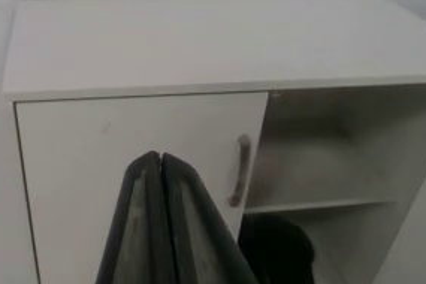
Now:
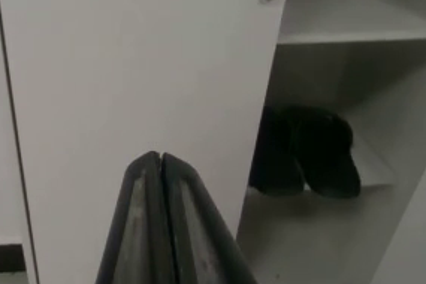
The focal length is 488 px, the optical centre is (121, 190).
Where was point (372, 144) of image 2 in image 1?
[333, 259]
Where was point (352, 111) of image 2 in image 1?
[316, 225]
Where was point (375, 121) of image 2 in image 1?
[334, 238]
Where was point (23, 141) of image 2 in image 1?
out of view
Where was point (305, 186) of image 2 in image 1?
out of view
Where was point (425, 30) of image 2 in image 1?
[363, 198]
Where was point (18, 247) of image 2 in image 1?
out of view
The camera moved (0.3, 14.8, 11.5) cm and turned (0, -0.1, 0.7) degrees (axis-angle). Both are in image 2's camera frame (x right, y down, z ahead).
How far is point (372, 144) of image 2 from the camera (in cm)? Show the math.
In image 1: (333, 259)
Lens distortion: small
Without the rotation = (333, 259) rotated by (0, 0.1, -0.7) degrees = (335, 256)
Disparity in y = 256 - 144 = 112 px
Pixels from centre = 256 - 190 = 66 px
Depth = (focal length * move down - pixels from centre * move ahead) / disparity = (488 * 14.8 - 66 * 11.5) / 112 = (7222.4 - 759) / 112 = 6463.4 / 112 = 57.7 cm
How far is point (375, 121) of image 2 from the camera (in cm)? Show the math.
In image 1: (334, 238)
Lens distortion: small
Without the rotation = (334, 238) rotated by (0, 0.1, -0.7) degrees = (336, 235)
Disparity in y = 235 - 121 = 114 px
Pixels from centre = 235 - 190 = 45 px
Depth = (focal length * move down - pixels from centre * move ahead) / disparity = (488 * 14.8 - 45 * 11.5) / 114 = (7222.4 - 517.5) / 114 = 6704.9 / 114 = 58.8 cm
